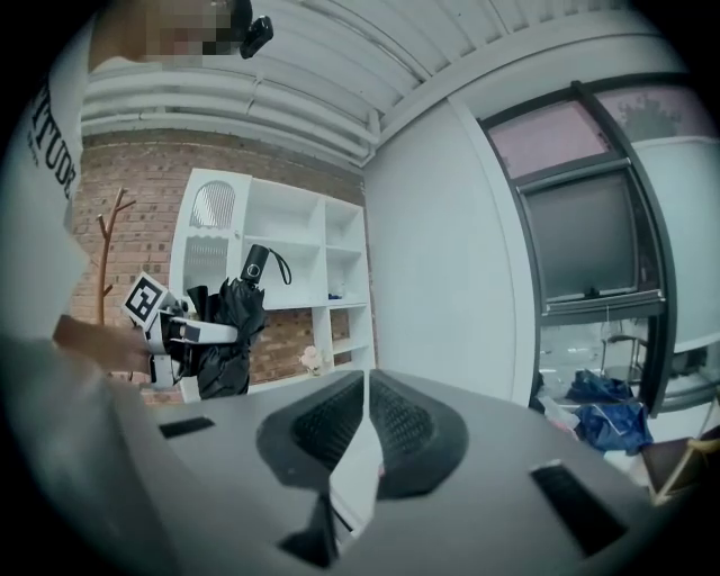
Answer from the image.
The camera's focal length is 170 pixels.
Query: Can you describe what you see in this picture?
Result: A fisheye view past a gripper's jaws shows a person on the left holding a gripper device with a folded umbrella, in a room with a brick wall, shelving and a window.
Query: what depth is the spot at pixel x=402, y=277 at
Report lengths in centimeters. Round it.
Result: 124 centimeters.
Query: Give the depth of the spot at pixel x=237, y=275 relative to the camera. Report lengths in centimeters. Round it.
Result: 61 centimeters.
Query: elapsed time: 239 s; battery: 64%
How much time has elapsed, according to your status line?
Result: 239 s
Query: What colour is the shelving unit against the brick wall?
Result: White
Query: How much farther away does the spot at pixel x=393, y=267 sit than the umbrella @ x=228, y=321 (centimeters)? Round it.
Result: 111 centimeters.
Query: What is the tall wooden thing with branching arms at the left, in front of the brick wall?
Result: A coat rack
